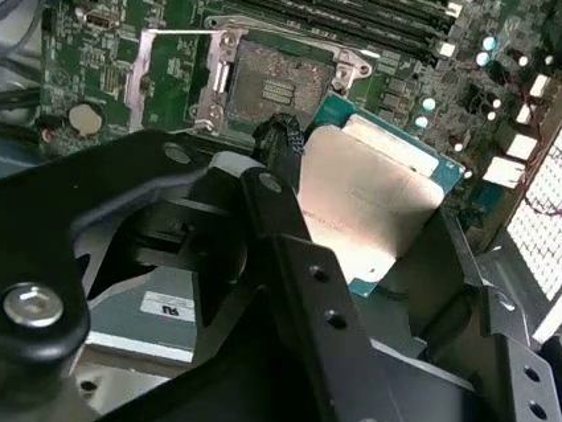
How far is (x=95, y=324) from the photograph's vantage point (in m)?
0.251

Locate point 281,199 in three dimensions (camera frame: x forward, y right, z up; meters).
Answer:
(0.112, 0.000, 0.002)

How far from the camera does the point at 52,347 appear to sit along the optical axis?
0.063m

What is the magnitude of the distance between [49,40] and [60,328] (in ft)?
1.005

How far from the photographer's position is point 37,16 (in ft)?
1.086

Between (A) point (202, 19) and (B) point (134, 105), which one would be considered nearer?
(B) point (134, 105)

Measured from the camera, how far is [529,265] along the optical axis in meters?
0.293

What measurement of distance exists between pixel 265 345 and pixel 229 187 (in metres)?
0.047

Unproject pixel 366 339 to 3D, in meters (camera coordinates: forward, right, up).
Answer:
(0.080, 0.013, -0.020)

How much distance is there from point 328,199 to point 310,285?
6.9 centimetres

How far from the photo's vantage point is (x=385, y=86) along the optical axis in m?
0.326

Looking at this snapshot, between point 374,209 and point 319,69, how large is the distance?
0.620 ft

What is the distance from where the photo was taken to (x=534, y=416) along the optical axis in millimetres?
82

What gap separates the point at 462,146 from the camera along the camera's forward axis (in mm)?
340

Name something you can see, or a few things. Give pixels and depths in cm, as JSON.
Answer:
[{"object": "motherboard socket", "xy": [270, 78], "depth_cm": 32.8}, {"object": "cpu", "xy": [364, 196], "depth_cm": 15.2}]

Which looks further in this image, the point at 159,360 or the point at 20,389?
the point at 159,360

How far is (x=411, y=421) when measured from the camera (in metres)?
0.078

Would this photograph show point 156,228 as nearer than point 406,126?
Yes
